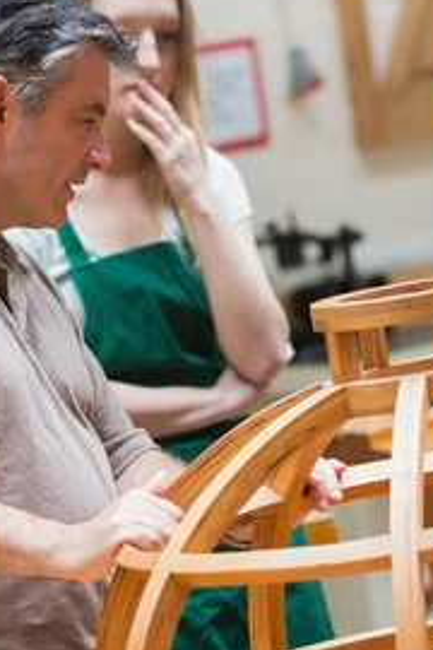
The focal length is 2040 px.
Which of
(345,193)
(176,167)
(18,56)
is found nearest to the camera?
(18,56)

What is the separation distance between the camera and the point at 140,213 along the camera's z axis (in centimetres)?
330

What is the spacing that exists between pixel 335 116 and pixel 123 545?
5676 mm

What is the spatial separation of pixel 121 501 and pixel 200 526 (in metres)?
0.11

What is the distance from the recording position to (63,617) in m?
2.34

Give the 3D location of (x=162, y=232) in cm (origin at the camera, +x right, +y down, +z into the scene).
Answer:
(-9, -15, 328)

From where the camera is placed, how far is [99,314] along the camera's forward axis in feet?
10.5

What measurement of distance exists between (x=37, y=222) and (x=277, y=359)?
91 cm

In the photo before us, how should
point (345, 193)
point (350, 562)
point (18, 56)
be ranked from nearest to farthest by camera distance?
1. point (350, 562)
2. point (18, 56)
3. point (345, 193)

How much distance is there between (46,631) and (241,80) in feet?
17.0

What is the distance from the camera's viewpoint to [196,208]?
3.20 metres

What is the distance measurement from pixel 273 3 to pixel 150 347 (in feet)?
14.4

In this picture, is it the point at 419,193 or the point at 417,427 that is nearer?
the point at 417,427

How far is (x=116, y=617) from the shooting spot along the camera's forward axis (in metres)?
2.15

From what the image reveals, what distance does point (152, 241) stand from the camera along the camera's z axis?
10.7 ft

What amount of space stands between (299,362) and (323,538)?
3074 mm

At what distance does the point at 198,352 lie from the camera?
10.8ft

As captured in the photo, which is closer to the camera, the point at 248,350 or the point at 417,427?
the point at 417,427

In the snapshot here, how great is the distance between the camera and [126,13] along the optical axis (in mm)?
3243

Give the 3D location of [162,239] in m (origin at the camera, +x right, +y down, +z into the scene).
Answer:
(-0.09, -0.14, 3.26)

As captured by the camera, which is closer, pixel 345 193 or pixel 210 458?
pixel 210 458

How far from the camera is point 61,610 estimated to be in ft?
7.66

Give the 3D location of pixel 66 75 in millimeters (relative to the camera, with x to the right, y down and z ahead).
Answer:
(-171, -283, 2331)
